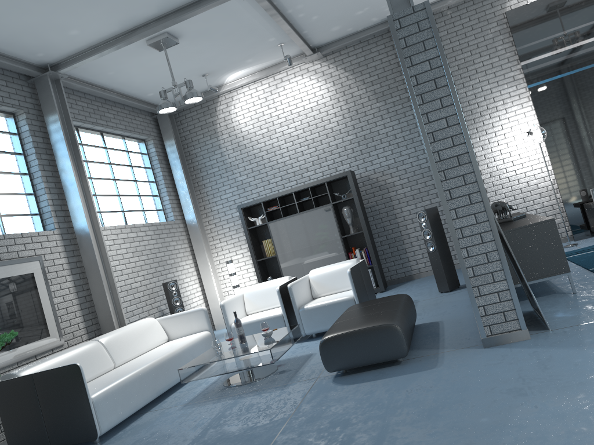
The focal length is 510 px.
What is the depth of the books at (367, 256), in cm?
792.6
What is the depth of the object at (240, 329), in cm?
492.6
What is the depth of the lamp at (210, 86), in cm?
806.4
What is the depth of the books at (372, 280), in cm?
790.9
